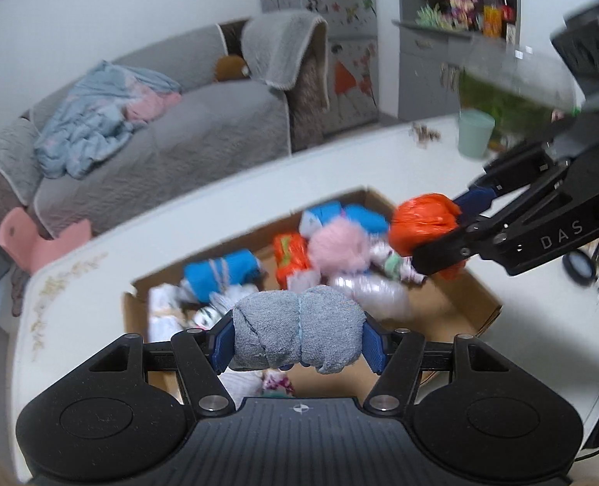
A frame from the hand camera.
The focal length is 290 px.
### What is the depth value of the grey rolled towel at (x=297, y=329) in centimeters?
12.4 cm

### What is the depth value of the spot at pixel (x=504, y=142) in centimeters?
44.4 cm

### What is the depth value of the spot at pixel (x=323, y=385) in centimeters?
22.6 cm

